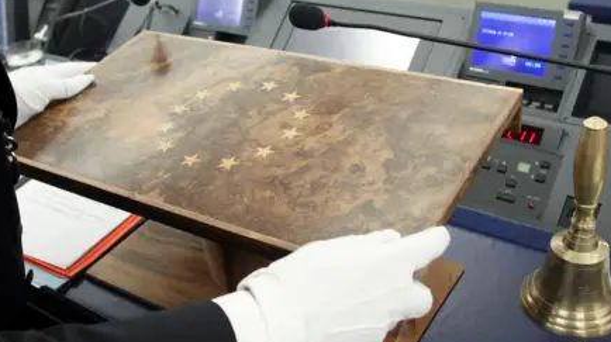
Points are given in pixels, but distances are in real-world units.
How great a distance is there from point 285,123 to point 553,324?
366mm

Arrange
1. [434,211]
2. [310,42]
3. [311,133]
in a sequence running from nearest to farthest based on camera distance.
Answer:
[434,211], [311,133], [310,42]

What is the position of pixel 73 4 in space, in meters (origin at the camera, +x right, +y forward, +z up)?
(-0.60, 1.80, 0.43)

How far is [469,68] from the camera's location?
120 centimetres

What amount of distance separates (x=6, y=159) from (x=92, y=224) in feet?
1.47

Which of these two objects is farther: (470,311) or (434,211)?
(470,311)

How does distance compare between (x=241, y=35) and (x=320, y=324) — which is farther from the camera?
(x=241, y=35)

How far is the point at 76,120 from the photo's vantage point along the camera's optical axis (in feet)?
2.80

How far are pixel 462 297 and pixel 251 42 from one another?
0.75 metres

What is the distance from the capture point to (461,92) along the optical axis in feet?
2.51

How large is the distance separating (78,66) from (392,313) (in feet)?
2.12

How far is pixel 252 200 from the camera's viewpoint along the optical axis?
2.16ft

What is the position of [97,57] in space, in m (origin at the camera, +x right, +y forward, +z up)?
(-0.54, 1.81, 0.30)

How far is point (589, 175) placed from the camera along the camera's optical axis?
698 millimetres

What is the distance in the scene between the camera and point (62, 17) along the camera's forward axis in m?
1.71

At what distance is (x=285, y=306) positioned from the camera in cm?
61

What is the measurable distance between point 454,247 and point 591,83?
1.32ft

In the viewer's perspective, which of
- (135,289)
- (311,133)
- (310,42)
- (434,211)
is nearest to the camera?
(434,211)

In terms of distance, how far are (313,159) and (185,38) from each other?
1.34 feet

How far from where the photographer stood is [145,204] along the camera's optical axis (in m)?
0.67

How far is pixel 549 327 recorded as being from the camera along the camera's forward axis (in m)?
0.77

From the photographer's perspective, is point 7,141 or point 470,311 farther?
point 470,311

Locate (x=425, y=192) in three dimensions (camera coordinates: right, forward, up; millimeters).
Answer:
(109, 634, -19)
